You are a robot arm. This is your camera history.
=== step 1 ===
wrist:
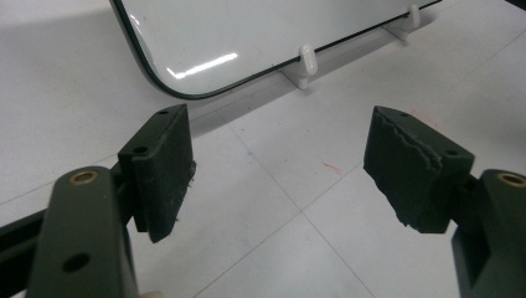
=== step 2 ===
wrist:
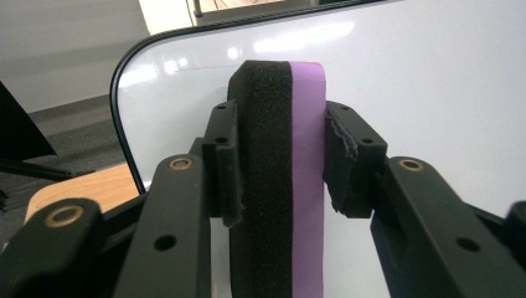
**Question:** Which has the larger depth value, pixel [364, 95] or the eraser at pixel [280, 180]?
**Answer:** pixel [364, 95]

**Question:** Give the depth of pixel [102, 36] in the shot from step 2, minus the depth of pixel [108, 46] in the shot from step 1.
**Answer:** 113.3cm

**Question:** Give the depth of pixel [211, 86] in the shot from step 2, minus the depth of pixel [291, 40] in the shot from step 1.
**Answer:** -6.7cm

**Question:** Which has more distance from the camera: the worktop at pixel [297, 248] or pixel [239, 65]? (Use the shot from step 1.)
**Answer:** pixel [239, 65]

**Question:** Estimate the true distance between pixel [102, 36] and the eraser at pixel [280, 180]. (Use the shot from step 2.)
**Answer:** around 159.0cm

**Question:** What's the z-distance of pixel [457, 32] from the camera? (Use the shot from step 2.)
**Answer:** around 17.1cm

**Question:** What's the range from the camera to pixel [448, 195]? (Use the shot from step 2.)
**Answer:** around 6.5cm

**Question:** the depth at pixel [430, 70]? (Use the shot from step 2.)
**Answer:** around 16.8cm

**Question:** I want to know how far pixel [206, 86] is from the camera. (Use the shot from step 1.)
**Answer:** around 16.4cm

